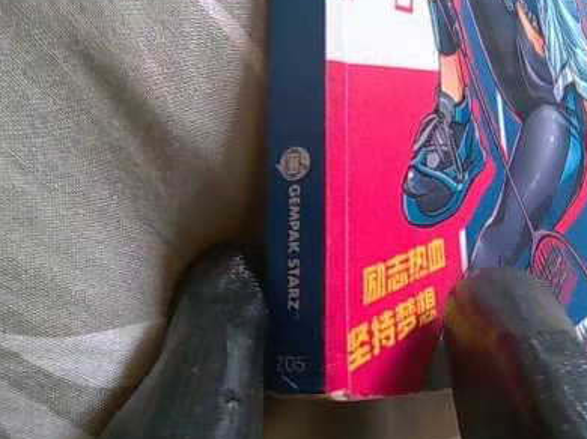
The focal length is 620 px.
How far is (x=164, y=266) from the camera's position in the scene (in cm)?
8.7

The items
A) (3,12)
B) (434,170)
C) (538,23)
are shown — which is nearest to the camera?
(3,12)

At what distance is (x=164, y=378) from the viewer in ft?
0.23

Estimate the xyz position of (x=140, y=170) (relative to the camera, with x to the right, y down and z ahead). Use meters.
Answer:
(-0.021, -0.007, 0.085)

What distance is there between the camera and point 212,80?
0.299ft

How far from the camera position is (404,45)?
113 millimetres

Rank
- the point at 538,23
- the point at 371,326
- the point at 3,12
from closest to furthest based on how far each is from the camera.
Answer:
the point at 3,12, the point at 371,326, the point at 538,23

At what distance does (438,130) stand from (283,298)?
5.1 cm

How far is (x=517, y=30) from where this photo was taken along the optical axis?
16.5cm

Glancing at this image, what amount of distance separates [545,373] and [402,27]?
2.83 inches

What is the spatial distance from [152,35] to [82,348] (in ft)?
0.14

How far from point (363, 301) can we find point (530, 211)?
7.9 cm

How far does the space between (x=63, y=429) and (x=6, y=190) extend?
0.03 meters

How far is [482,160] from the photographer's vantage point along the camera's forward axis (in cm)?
13.5

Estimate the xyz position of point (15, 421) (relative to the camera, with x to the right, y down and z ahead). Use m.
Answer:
(-0.033, 0.024, 0.071)

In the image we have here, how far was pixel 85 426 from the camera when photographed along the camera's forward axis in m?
0.08

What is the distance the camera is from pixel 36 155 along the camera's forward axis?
75 millimetres

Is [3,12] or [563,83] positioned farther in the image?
[563,83]

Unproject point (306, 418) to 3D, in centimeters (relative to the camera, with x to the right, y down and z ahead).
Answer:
(0.2, 3.2, 9.4)

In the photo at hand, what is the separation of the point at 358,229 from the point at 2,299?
0.165ft

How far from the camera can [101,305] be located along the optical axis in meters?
0.08
